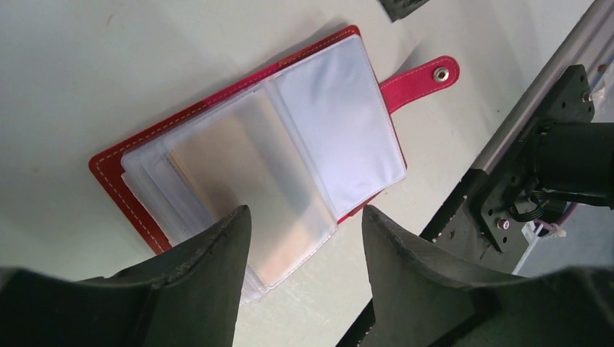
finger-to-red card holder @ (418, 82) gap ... 12cm
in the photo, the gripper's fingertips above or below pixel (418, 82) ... below
